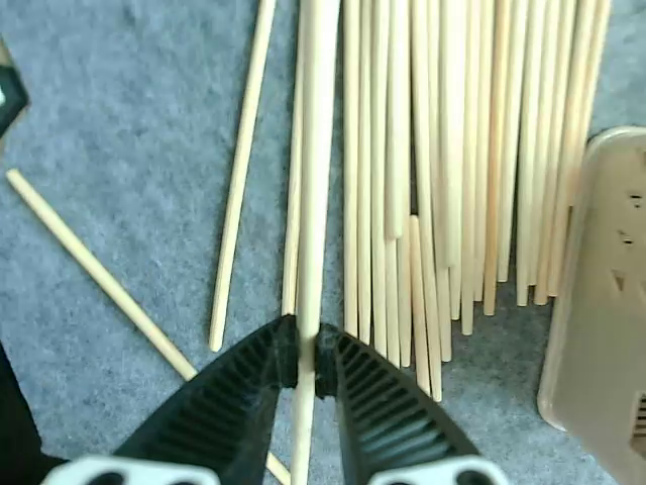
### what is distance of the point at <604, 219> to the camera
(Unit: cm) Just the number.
18.5

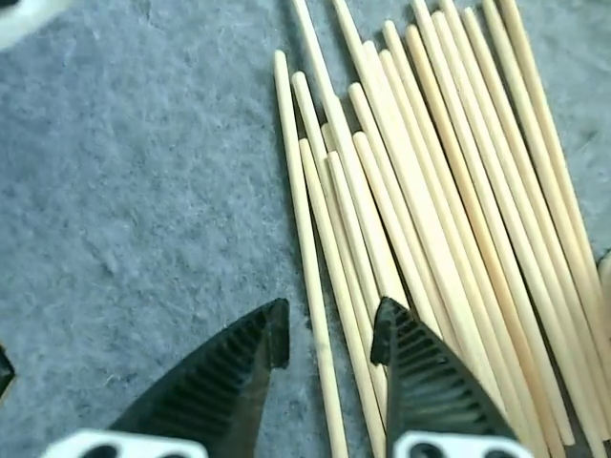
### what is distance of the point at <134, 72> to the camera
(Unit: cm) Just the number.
17.5

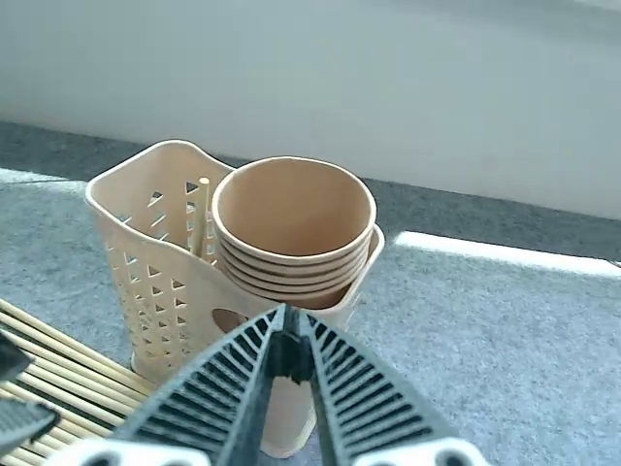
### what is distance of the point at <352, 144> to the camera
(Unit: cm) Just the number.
53.0

